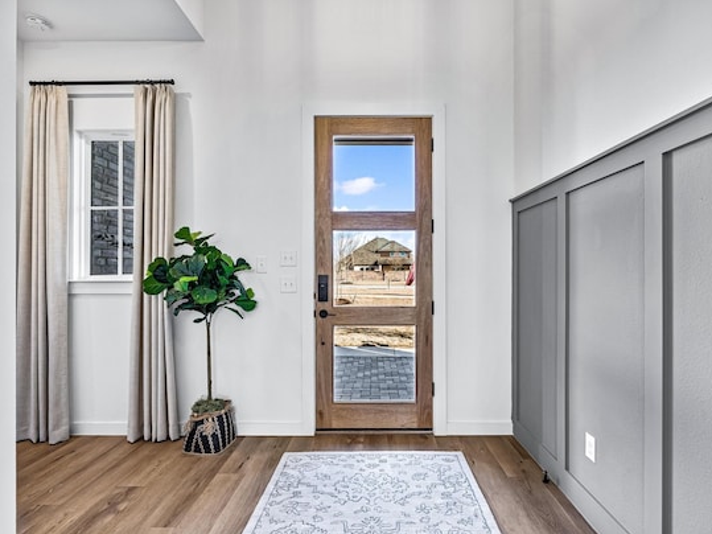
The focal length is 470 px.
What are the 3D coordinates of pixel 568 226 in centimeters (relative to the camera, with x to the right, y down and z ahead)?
(107, -20, 232)

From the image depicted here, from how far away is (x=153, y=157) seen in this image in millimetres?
3197

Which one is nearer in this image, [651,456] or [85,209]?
[651,456]

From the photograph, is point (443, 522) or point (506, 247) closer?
point (443, 522)

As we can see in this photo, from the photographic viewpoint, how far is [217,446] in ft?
9.71

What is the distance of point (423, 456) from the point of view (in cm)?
284

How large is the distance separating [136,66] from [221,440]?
2.61m

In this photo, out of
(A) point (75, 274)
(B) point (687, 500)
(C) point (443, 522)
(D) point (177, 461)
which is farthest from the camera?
(A) point (75, 274)

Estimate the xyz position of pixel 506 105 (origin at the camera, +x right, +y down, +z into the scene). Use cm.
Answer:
(106, -114, 326)

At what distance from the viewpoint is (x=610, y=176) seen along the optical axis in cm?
188

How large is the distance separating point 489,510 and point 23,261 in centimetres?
326

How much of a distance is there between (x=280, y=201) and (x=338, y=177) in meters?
0.44

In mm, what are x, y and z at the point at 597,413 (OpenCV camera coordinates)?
(1058, 638, 2003)

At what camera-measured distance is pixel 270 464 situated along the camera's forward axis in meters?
2.78

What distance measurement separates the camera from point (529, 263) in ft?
9.51

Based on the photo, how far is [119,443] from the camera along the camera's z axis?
3.17m

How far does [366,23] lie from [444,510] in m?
3.08

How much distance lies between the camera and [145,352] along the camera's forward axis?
317cm

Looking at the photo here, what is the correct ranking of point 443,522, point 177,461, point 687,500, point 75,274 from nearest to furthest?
point 687,500 < point 443,522 < point 177,461 < point 75,274

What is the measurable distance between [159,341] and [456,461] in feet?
6.77

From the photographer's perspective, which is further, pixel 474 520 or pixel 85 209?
pixel 85 209

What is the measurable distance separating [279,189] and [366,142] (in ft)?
2.30

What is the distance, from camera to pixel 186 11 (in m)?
3.01
